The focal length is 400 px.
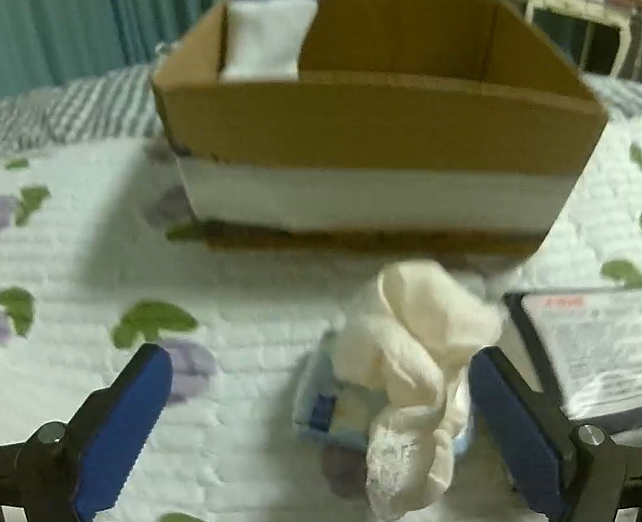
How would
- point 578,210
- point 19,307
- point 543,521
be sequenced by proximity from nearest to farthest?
point 543,521 → point 19,307 → point 578,210

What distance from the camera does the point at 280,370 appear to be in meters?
0.190

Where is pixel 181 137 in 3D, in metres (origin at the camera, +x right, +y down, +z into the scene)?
(-0.063, -0.055, 0.167)

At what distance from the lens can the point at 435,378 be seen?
0.117m

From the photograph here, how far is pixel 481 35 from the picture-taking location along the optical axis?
10.86 inches

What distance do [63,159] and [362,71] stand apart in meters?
0.270

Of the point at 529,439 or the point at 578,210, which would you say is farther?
the point at 578,210

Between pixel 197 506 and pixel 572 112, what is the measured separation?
24.1 centimetres

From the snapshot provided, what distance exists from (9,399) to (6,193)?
0.188 m

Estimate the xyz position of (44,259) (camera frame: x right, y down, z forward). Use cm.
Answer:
(-18.8, 0.1, 22.6)

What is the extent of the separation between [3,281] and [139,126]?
187 millimetres

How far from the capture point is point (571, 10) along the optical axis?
4.518 ft

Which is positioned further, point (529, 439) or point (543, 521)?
point (543, 521)

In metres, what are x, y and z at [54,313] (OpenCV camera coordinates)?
(-0.163, 0.034, 0.206)

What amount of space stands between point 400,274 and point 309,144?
0.226ft

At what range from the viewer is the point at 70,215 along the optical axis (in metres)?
0.249

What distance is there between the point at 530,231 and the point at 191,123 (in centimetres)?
19.4

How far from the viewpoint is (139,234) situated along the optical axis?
0.803 feet

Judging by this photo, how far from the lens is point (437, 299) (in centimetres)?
13.3

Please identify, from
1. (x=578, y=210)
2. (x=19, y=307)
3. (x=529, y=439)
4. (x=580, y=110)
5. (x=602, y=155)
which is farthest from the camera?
(x=602, y=155)

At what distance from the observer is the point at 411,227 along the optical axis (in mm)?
212

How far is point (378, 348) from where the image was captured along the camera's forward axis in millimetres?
127

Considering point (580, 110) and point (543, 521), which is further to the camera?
point (580, 110)
